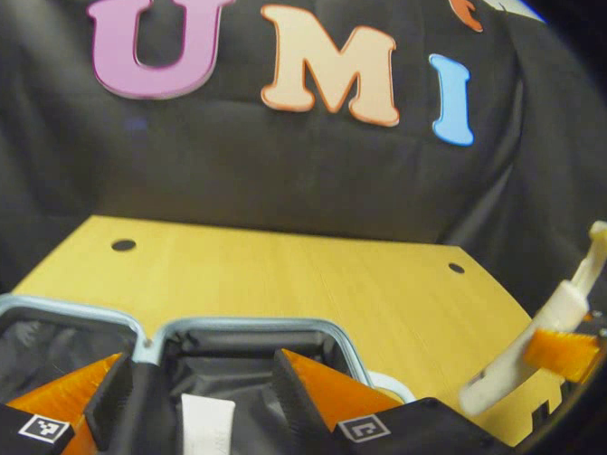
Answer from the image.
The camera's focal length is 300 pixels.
Judging by eye, the pale blue suitcase @ column 250, row 323 is 0.308m from the camera.
Checking the spot at pixel column 443, row 275 against the wooden table @ column 279, row 266, the farther from the camera turns out to be the spot at pixel column 443, row 275.
The white tube @ column 204, row 451 lies at roughly 0.185m from the camera.
The distance between the camera and the spot at pixel column 101, row 270 comes out to 0.421m.
From the viewpoint of this photo, the spot at pixel column 126, row 61 is 0.409m away.
Of the spot at pixel column 204, row 250 and the spot at pixel column 401, row 148, the one farther from the camera is the spot at pixel column 401, row 148.
From the camera's viewpoint, the closer of the spot at pixel column 16, row 263 and the spot at pixel column 265, row 412 is the spot at pixel column 265, row 412.
Measured point to point, the wooden table @ column 279, row 266 and the pale blue suitcase @ column 250, row 323 are 0.269m apart.
